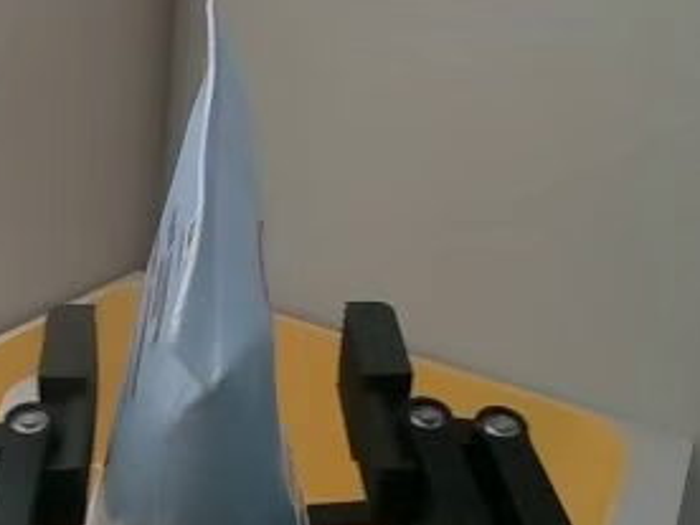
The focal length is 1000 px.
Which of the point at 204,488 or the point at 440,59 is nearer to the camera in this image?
the point at 204,488

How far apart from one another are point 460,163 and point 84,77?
309 millimetres

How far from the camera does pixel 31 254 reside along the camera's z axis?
798 millimetres

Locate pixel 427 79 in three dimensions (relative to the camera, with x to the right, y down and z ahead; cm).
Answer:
(5.9, -14.5, 80.6)

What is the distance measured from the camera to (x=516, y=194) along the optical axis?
2.638ft

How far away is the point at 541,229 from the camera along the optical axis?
2.637ft

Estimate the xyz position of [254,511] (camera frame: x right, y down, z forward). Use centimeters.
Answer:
(-1.4, 3.6, 14.7)

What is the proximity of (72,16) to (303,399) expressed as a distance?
365 millimetres

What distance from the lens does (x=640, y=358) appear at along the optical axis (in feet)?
2.630

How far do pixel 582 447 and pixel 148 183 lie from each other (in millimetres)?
514

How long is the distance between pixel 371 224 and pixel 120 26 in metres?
0.269

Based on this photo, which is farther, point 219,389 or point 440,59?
point 440,59

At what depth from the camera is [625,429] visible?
0.811m

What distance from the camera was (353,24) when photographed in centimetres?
81.7

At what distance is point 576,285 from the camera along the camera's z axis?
0.805 m

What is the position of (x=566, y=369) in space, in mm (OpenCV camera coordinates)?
(166, 83, 826)

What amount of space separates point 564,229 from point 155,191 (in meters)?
0.382

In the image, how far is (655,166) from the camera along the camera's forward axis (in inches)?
29.90

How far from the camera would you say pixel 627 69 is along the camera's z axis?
747 mm

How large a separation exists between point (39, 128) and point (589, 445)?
0.461 meters

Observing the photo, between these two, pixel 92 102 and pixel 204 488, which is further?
pixel 92 102
